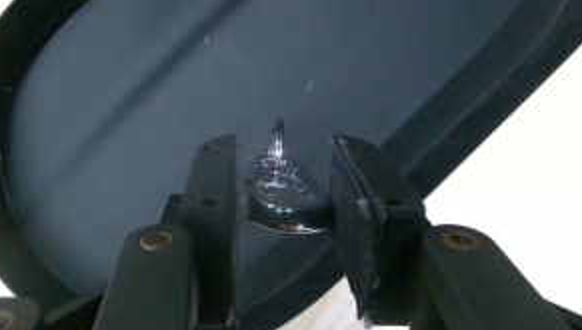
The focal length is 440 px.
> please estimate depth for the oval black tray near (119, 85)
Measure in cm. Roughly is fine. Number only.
17
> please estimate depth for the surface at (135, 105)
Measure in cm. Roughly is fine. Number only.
17
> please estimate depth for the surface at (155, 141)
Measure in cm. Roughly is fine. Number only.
18
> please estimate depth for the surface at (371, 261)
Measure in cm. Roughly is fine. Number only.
8
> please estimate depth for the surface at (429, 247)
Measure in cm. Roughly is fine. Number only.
7
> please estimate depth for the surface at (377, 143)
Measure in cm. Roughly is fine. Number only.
19
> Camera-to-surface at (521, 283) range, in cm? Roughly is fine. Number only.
7
